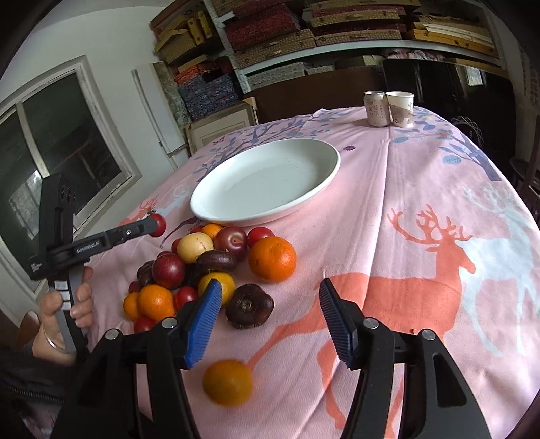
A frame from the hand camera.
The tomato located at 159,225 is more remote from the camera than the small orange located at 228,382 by 10.9 cm.
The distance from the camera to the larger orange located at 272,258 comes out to 18.5 cm.
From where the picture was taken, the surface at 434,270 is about 14.3 cm away.
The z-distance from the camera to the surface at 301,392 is 11.0 cm.
